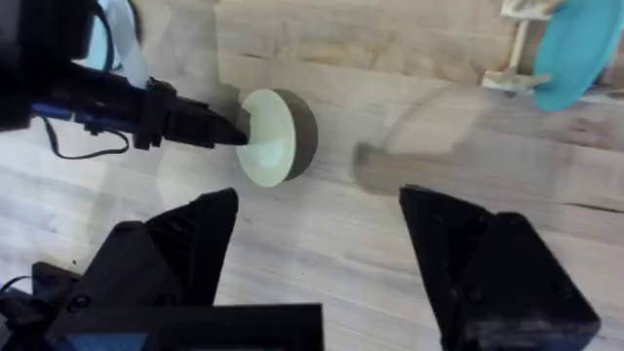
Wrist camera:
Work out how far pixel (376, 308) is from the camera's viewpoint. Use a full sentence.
Pixel (376, 308) sits 0.436 metres from the camera.
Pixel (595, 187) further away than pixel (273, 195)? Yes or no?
no
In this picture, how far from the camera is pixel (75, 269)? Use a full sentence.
The distance between the camera and pixel (75, 269) comes out to 0.588 metres.
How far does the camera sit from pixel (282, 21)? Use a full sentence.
In camera coordinates, pixel (282, 21) has a depth of 0.421 metres.
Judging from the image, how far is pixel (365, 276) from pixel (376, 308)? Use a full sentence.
Pixel (365, 276) and pixel (376, 308) are 0.043 metres apart.
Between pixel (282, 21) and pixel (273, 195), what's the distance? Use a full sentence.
The estimated distance from pixel (273, 195) to pixel (282, 21) is 0.211 metres.
